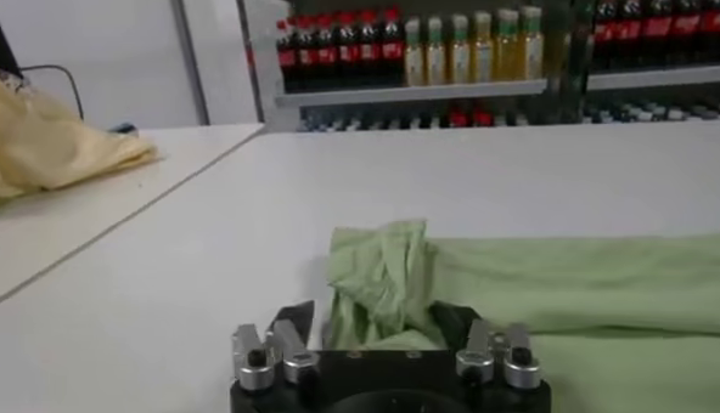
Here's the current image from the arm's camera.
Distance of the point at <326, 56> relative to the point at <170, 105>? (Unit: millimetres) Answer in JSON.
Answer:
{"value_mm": 1246}
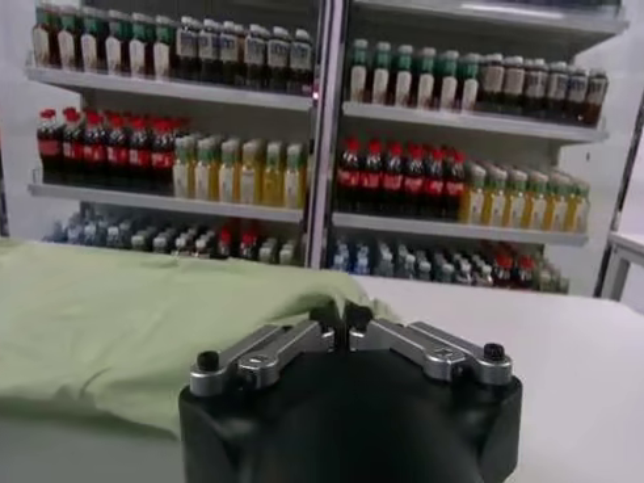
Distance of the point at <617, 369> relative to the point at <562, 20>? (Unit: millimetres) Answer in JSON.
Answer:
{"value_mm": 1322}
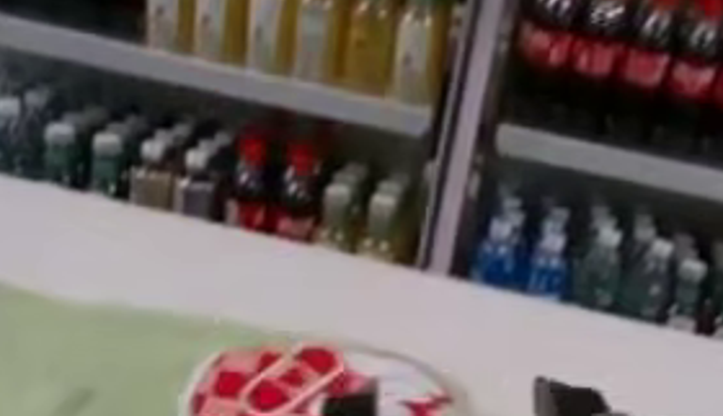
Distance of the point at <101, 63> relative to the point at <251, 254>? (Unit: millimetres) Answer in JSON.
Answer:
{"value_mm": 943}
